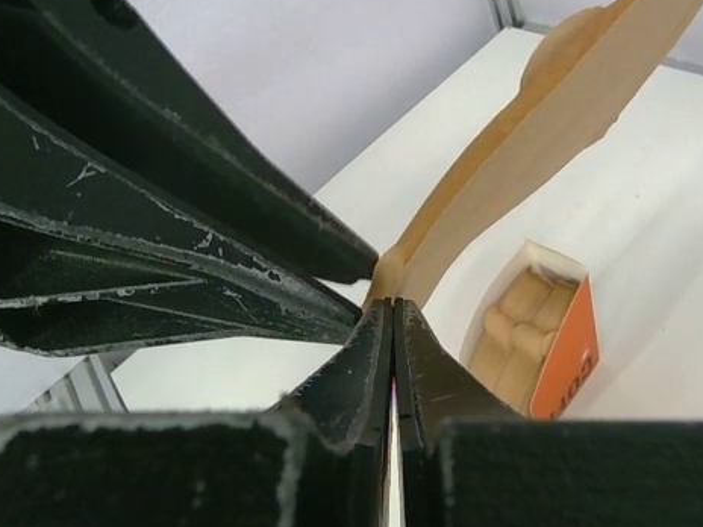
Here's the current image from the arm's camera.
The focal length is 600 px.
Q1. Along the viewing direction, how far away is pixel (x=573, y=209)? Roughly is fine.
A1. 0.59m

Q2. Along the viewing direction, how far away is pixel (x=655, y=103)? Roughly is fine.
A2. 0.62m

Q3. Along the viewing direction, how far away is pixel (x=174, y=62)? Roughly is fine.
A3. 0.12m

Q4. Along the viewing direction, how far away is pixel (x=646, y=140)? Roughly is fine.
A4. 0.60m

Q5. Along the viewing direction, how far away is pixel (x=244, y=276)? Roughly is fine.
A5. 0.12m

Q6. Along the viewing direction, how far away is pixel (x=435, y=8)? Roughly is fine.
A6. 0.79m

